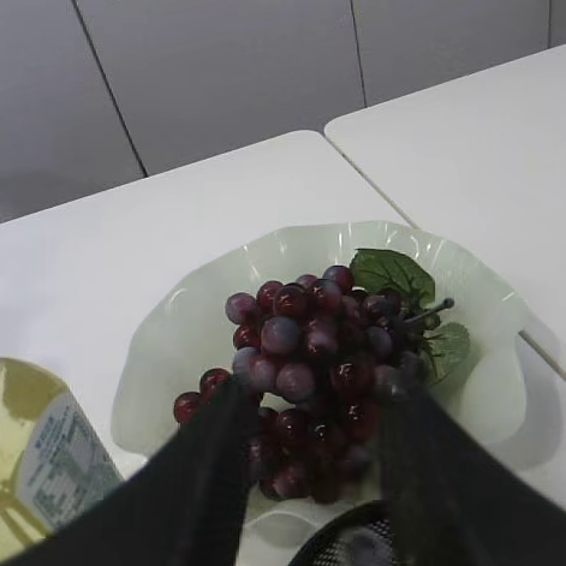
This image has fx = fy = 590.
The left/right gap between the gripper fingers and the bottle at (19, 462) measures 9 cm left.
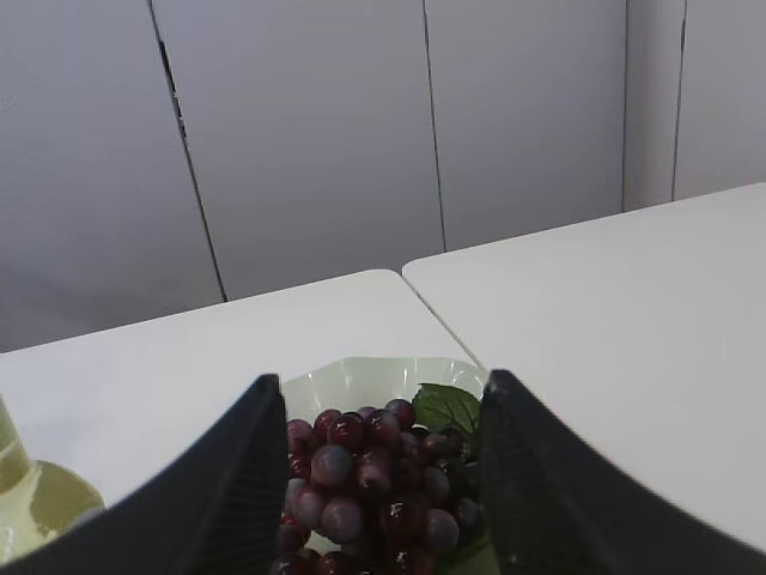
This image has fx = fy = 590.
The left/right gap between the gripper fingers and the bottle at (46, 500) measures 11 cm left.
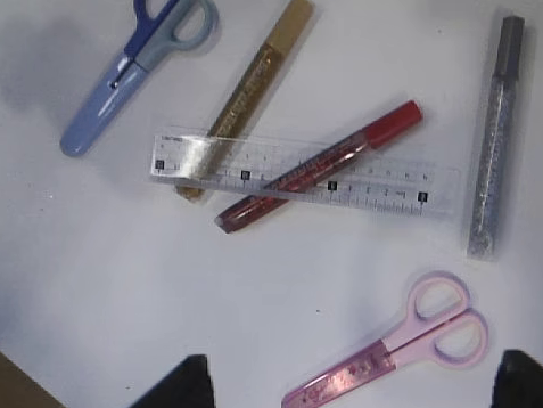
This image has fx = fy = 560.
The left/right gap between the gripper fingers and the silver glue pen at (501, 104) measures 9 cm right.
